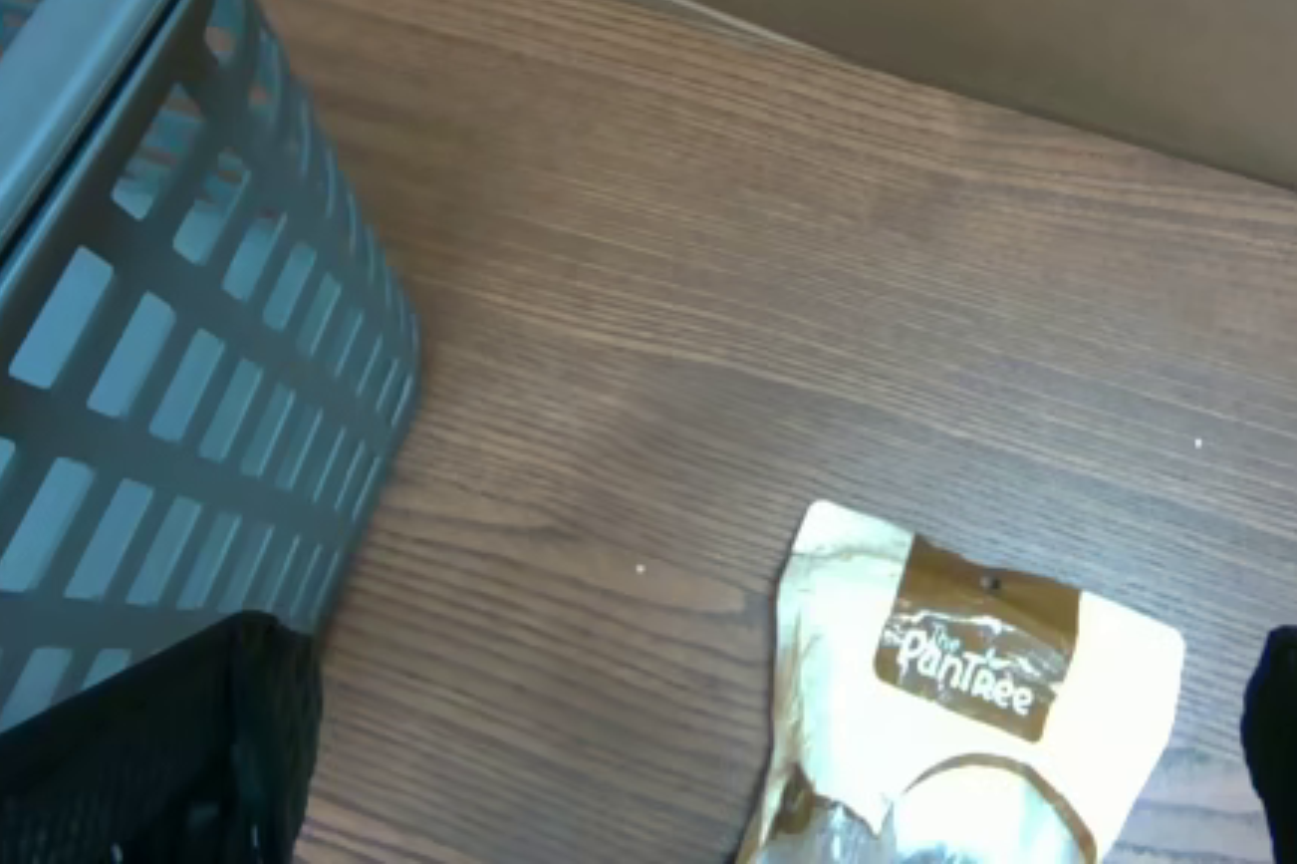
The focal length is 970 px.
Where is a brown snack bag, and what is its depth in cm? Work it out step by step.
Position in the image: (978, 686)
Edge pixels: (775, 681), (1168, 740)
Size in pixels = sqrt((1168 - 775)^2 + (740 - 681)^2) = 397 px
Real size ≈ 14.9 cm
Depth = focal length * real size / size in pixels = 970 * 14.9 / 397 = 36.4 cm
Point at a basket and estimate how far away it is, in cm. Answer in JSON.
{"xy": [115, 321], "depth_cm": 18.6}
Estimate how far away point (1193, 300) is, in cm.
43.9
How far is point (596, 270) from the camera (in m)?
0.440
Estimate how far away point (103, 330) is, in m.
0.184
